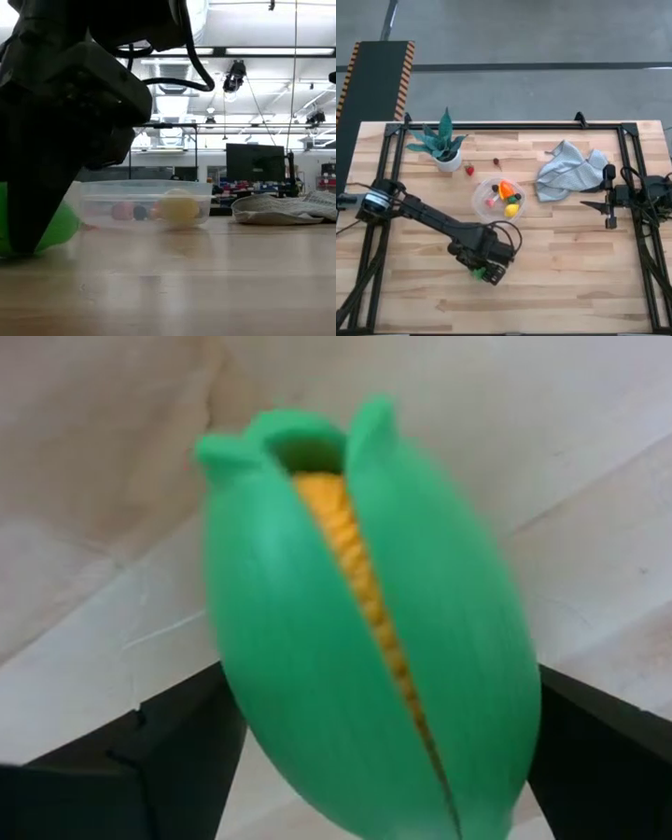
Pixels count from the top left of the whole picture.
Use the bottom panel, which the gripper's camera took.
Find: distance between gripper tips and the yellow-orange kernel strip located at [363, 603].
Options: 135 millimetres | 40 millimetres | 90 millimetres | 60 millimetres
40 millimetres
